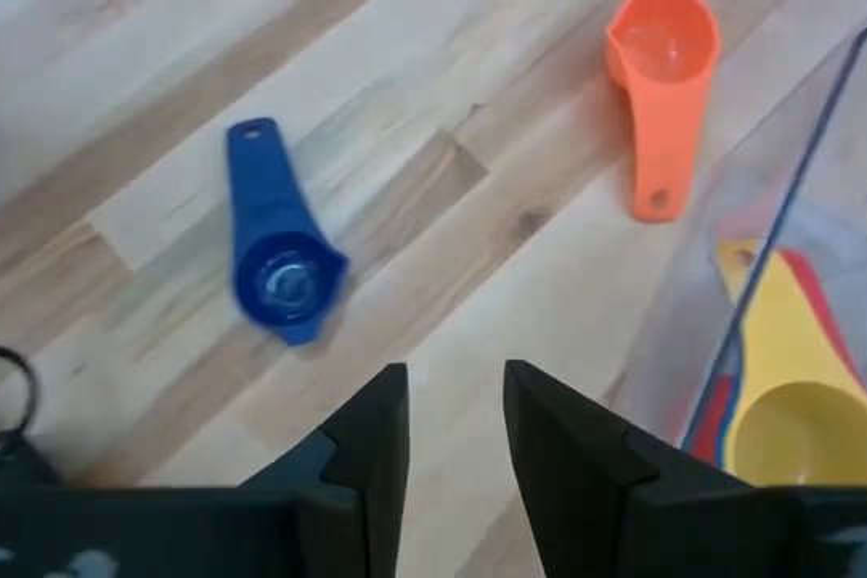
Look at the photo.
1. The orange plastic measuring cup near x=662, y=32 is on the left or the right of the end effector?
right
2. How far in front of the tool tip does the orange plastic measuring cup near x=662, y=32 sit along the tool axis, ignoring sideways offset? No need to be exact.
24 cm
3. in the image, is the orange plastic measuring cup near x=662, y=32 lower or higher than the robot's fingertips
higher
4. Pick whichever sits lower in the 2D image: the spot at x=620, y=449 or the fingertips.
the spot at x=620, y=449
